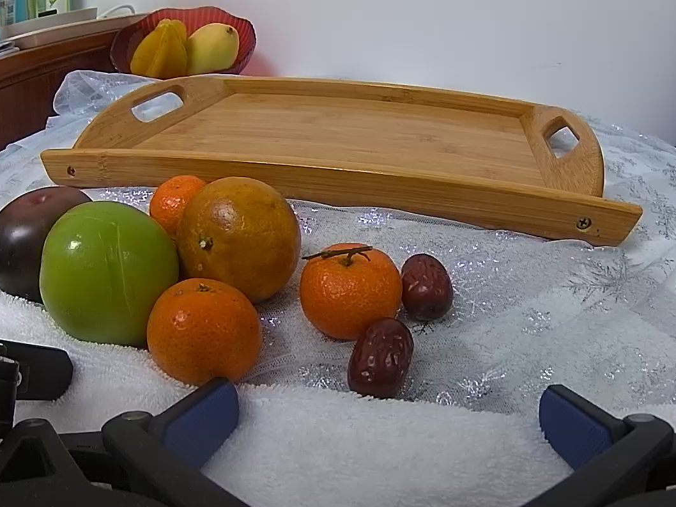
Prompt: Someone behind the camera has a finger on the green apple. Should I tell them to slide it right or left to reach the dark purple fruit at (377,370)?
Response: right

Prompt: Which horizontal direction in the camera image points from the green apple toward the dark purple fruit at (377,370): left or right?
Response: right

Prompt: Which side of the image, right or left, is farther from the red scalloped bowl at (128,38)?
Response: right

